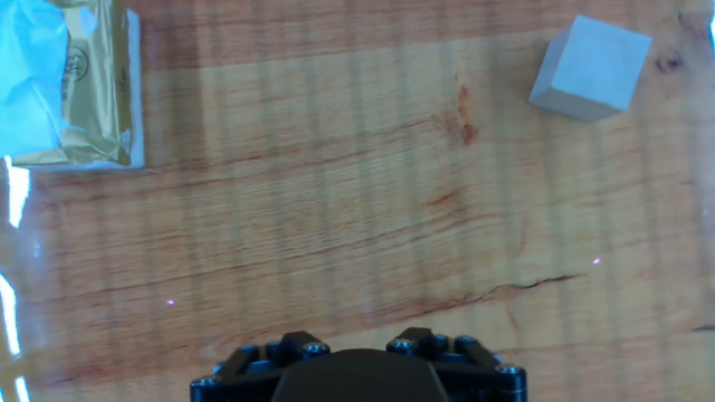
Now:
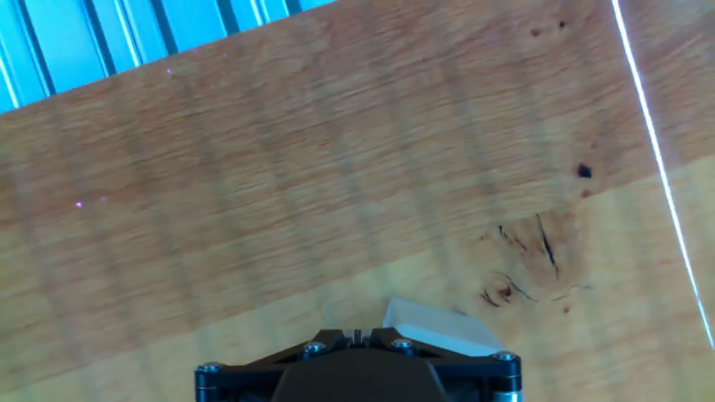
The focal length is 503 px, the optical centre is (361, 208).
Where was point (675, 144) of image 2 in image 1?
out of view
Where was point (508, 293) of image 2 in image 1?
[674, 64]
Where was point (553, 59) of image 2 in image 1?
out of view
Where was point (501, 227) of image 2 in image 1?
[681, 12]
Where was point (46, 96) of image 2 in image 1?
out of view
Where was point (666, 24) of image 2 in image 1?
out of view
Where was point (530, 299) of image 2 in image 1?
[691, 70]
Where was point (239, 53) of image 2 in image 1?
out of view
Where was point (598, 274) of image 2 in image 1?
out of view
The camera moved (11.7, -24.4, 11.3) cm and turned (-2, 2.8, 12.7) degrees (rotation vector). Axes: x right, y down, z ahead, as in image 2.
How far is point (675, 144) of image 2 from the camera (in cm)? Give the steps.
In image 1: out of view, so can't triangulate
Estimated depth: about 31.2 cm
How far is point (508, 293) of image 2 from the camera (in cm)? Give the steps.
In image 1: (674, 64)
Lens distortion: small
Corrected for the turn = (674, 64) rotated by (2, -2.8, -12.7) degrees = (605, -13)
Shift in y = -13 - 293 = -306 px
Pixels from centre = -13 - 208 = -221 px
Depth = (focal length * move down - pixels from centre * move ahead) / shift = (503 * (-24.4) - (-221) * 11.3) / (-306) = (-12273.2 - (-2497.3)) / (-306) = -9775.9 / (-306) = 31.9 cm
